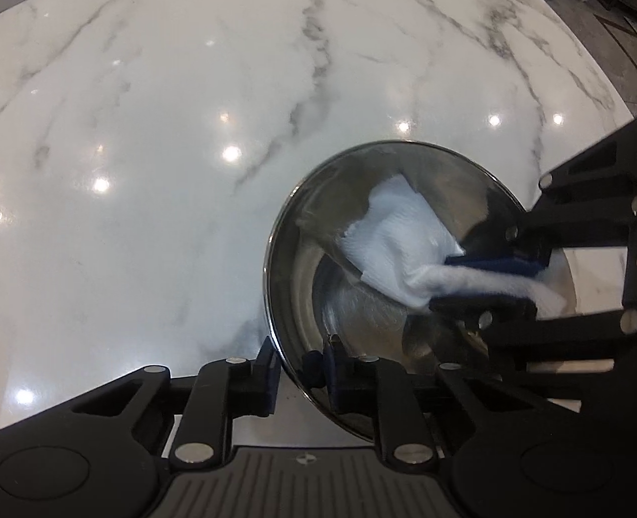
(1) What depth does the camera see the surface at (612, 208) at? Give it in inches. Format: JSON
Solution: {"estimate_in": 3.8}
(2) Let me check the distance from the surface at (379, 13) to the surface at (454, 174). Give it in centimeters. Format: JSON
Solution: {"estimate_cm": 24.1}
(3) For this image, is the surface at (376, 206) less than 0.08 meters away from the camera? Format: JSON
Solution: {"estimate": false}
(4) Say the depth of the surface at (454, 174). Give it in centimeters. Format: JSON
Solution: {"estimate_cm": 16.5}
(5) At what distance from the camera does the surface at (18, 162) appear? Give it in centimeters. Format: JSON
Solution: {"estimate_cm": 20.8}
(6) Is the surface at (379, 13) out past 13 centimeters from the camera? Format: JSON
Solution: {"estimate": true}
